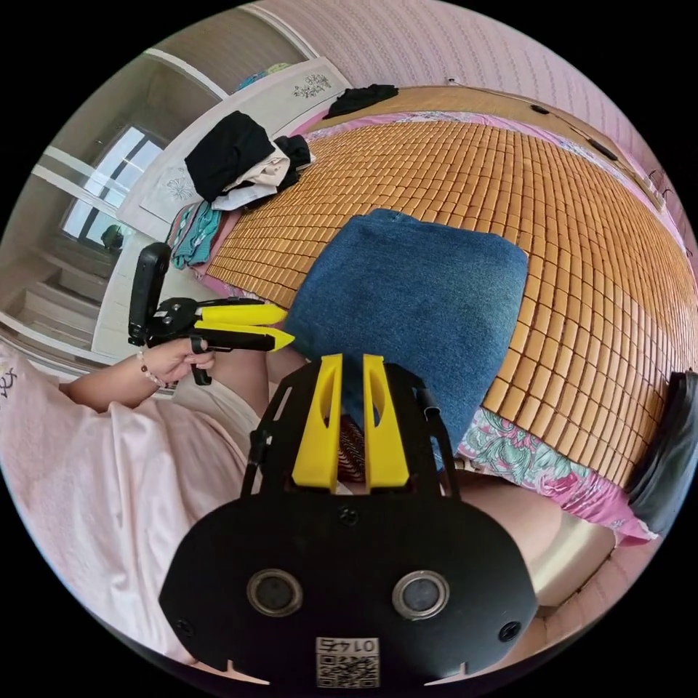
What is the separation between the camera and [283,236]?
472 mm

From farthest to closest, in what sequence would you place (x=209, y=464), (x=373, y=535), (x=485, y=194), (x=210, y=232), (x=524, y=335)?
1. (x=210, y=232)
2. (x=485, y=194)
3. (x=524, y=335)
4. (x=209, y=464)
5. (x=373, y=535)

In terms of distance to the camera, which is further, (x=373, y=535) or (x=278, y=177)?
(x=278, y=177)

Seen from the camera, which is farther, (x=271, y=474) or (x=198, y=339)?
(x=198, y=339)

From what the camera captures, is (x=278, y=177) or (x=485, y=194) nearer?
(x=485, y=194)

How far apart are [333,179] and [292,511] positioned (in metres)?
0.71

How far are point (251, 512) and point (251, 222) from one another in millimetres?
842

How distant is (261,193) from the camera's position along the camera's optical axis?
527 mm

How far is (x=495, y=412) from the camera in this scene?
8.44 inches

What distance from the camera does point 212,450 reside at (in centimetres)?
18.7

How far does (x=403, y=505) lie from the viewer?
4.5 cm

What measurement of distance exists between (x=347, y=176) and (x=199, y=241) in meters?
0.56

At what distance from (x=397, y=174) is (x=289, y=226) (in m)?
0.32

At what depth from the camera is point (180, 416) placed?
20.1 cm

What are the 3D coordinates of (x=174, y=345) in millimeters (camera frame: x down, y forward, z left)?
(-11, 176, 198)

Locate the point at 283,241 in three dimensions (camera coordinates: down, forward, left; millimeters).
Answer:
(-297, 467, 176)

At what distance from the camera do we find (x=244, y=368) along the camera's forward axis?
406mm

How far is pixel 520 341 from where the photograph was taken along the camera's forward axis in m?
0.22

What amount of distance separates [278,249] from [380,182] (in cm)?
31.2

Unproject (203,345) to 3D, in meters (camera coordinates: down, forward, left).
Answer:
(-0.010, 0.182, 0.155)

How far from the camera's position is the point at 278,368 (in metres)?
0.60

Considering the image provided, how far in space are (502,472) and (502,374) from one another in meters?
0.14

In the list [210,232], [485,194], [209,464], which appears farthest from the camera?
[210,232]
